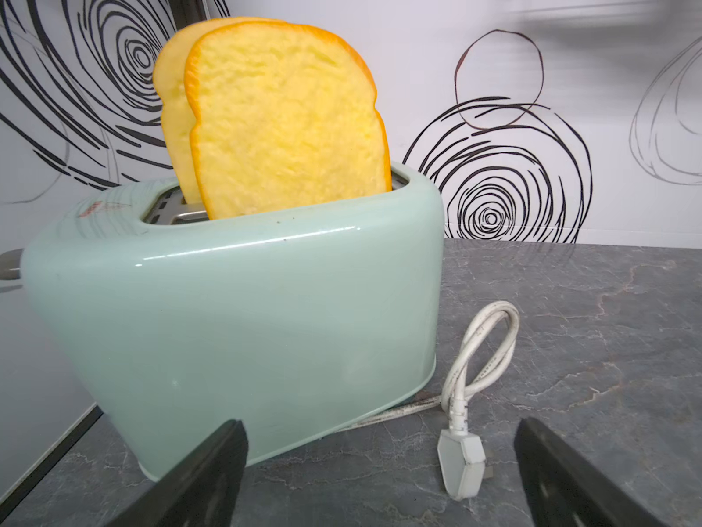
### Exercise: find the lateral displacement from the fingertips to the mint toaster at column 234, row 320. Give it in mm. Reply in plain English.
Taken left-right from the claw, the mint toaster at column 234, row 320 is located 69 millimeters left.

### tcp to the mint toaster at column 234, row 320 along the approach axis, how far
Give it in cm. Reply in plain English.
Along the tool axis, the mint toaster at column 234, row 320 sits beyond the tool tip by 5.3 centimeters.

